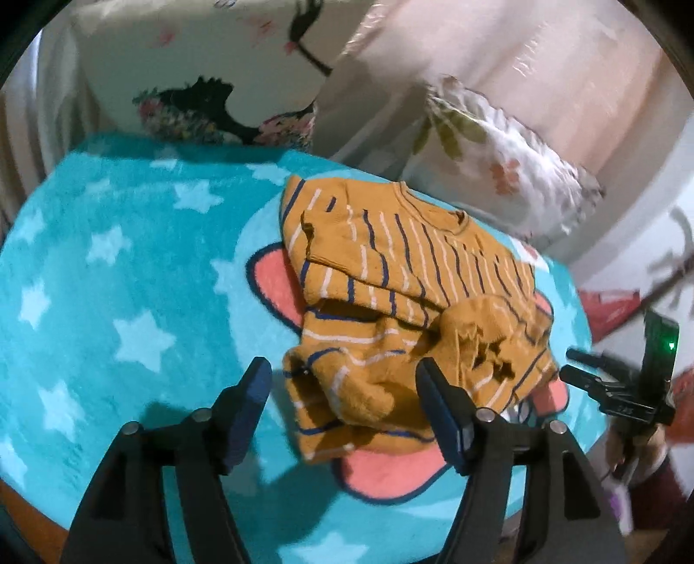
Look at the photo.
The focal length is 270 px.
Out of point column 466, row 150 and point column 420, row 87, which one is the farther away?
point column 466, row 150
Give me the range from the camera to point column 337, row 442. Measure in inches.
6.8
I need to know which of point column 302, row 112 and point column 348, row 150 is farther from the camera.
point column 348, row 150
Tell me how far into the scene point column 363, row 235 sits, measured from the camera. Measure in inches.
11.1
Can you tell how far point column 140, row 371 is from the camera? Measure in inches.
6.1
